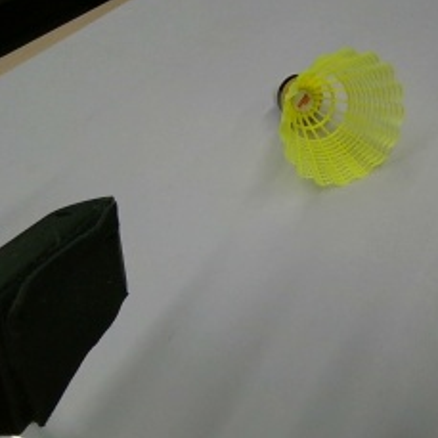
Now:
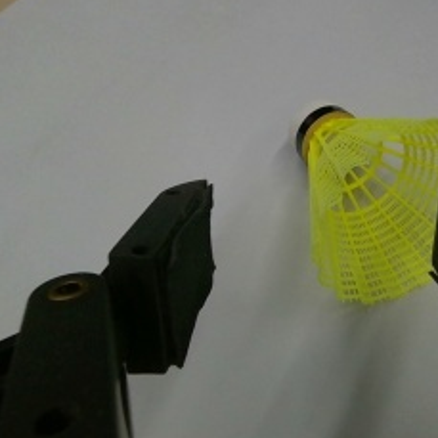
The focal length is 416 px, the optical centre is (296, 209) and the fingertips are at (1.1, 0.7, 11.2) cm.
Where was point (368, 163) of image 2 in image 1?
[325, 111]
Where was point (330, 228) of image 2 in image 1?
[298, 147]
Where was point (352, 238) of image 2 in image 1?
[313, 153]
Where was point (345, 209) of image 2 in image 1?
[308, 138]
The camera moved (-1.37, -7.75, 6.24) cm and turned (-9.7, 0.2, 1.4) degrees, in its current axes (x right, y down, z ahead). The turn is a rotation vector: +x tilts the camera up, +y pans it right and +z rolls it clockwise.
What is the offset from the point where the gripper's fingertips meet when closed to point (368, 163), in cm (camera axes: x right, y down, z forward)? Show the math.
In image 1: (325, 111)
Lens distortion: small
With the camera's turn undone = (325, 111) rotated by (9.7, -0.2, -1.4) degrees = (322, 32)
Disparity in y = 32 - 163 = -131 px
Pixels from centre = 32 - 209 = -177 px
Depth = (focal length × move down - pixels from centre × move ahead) / disparity = (416 × (-7.75) - (-177) × 6.24) / (-131) = (-3224 - (-1104.48)) / (-131) = -2119.52 / (-131) = 16.2 cm
Right of the camera = (x - centre x) × depth / focal length = (368 - 296) × 16.2 / 416 = 2.8 cm
Down from the camera = (y - centre y) × depth / focal length = (163 - 209) × 16.2 / 416 = -1.8 cm
Offset = (right, down, depth) - fingertips = (2.8, -1.8, 16.2) - (1.1, 0.7, 11.2) = (1.7, -2.5, 5.0) cm
Between the fingers? no
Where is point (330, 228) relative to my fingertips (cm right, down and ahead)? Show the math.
In image 1: (298, 147)
Lens distortion: small
With the camera's turn undone = (298, 147) rotated by (9.7, -0.2, -1.4) degrees = (294, 72)
Disparity in y = 72 - 228 = -156 px
Pixels from centre = 72 - 209 = -137 px
Depth = (focal length × move down - pixels from centre × move ahead) / disparity = (416 × (-7.75) - (-137) × 6.24) / (-156) = (-3224 - (-854.88)) / (-156) = -2369.12 / (-156) = 15.2 cm
Right of the camera = (x - centre x) × depth / focal length = (330 - 296) × 15.2 / 416 = 1.2 cm
Down from the camera = (y - centre y) × depth / focal length = (228 - 209) × 15.2 / 416 = 0.7 cm
Offset = (right, down, depth) - fingertips = (1.2, 0.7, 15.2) - (1.1, 0.7, 11.2) = (0.1, 0.0, 4.0) cm
Between the fingers? no
